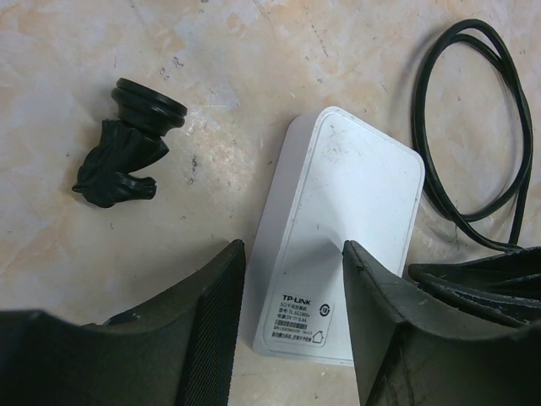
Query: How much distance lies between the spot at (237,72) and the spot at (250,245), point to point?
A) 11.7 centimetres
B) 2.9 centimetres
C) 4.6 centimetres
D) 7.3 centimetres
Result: D)
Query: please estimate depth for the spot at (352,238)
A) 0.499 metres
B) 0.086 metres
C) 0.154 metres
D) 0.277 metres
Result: C)
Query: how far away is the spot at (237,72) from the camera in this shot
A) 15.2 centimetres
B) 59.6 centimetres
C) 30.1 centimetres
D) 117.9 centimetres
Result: A)
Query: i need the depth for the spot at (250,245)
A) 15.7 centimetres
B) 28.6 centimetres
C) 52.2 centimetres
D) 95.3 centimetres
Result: A)
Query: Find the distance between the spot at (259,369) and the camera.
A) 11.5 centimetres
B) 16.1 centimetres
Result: B)
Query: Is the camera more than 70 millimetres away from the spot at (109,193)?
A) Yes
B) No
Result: A)
